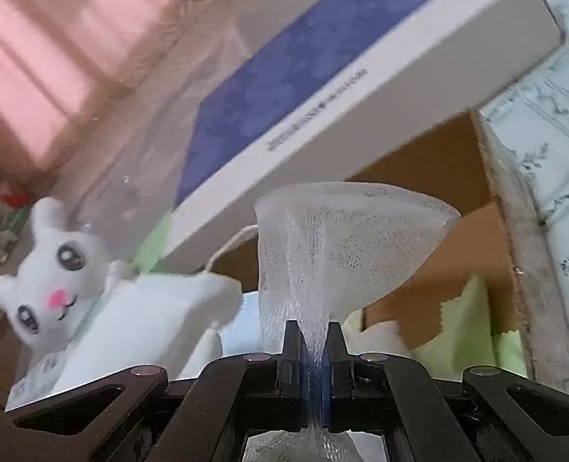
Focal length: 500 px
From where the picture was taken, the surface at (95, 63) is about 181 cm away.
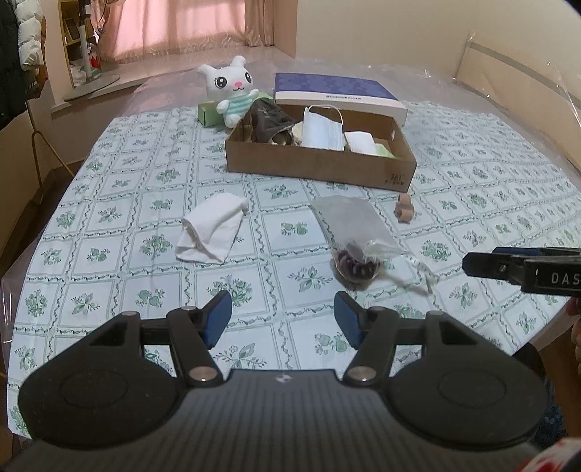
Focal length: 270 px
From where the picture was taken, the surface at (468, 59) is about 128 cm away.
